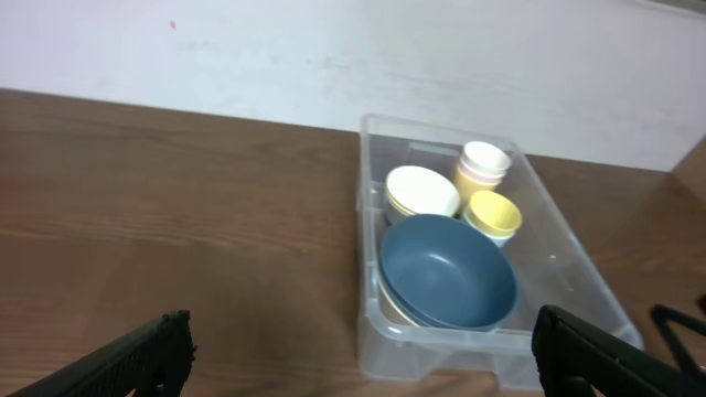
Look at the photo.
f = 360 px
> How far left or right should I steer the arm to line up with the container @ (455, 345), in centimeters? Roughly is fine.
Right: 9 cm.
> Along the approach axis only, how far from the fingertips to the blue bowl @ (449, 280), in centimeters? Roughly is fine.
31 cm.
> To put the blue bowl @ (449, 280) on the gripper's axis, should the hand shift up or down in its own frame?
Down.
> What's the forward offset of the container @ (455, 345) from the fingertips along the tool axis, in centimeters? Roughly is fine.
15 cm.
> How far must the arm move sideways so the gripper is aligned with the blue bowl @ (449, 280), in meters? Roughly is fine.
Right: 0.12 m.
